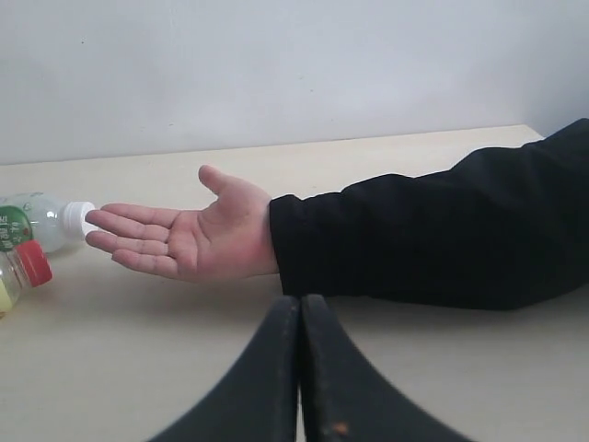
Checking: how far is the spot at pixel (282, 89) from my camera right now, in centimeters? Around 67.3 centimeters
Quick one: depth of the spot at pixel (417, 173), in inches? Around 23.8 inches
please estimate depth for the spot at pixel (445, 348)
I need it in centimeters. Around 34.3 centimeters
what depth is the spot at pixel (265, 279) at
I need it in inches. Around 16.8 inches
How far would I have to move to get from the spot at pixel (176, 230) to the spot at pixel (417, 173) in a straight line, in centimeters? Around 35.0 centimeters
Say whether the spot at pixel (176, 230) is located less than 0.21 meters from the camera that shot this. No
